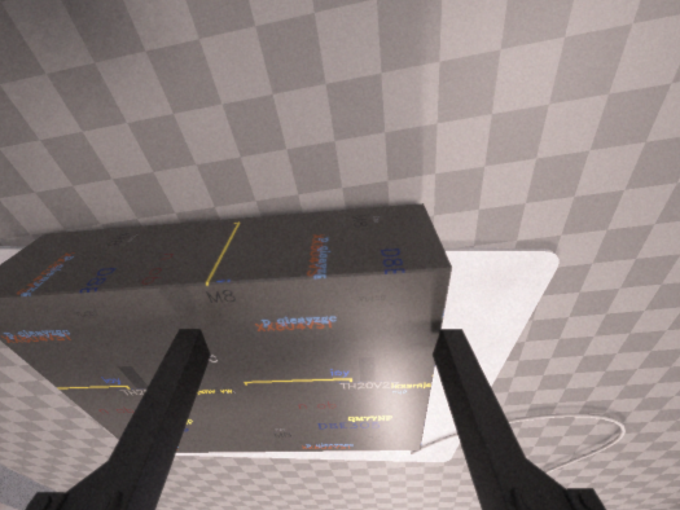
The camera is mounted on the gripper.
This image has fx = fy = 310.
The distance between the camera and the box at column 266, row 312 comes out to thirteen centimetres.
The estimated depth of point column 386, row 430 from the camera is nineteen centimetres.
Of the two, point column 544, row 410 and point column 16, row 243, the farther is point column 544, row 410.
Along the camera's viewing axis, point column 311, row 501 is forty-four centimetres out.
